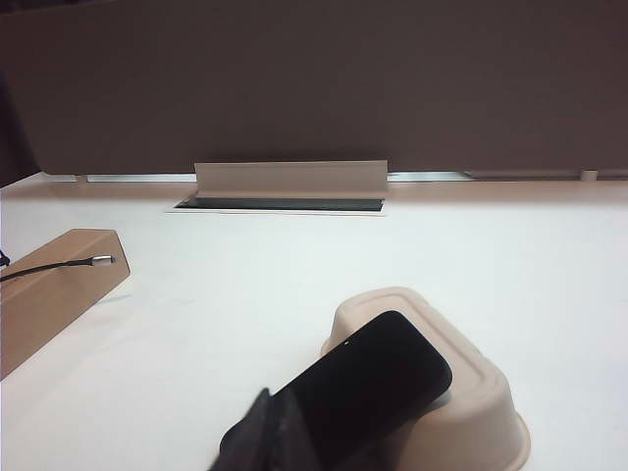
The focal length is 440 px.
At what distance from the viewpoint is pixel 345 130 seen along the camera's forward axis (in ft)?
2.566

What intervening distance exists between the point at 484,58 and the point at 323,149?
0.977 feet

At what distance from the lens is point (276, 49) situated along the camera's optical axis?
74.3 cm

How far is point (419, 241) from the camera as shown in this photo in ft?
1.971

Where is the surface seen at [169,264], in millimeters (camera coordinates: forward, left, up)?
(608, 204, -41)

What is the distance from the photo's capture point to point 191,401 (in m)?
0.377

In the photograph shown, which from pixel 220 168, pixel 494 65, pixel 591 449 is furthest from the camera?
pixel 220 168

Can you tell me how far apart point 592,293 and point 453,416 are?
0.271 m

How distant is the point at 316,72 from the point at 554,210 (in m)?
0.429

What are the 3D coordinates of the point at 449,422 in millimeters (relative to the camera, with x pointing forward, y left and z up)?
(280, -81, -118)

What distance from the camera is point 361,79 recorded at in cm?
73.3

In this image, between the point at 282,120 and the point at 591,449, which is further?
the point at 282,120

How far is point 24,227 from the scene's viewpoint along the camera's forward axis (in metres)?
0.787

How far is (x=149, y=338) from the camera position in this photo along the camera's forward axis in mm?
461

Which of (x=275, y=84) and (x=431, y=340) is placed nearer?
(x=431, y=340)

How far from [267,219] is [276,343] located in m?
0.317

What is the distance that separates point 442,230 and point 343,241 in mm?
139

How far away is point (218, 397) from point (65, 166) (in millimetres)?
821

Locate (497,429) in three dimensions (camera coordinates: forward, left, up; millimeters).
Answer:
(291, -115, -127)

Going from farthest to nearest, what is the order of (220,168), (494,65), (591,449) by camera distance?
(220,168) > (494,65) > (591,449)

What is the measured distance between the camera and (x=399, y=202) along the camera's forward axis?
2.392 feet

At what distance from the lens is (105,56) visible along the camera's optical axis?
82.5cm
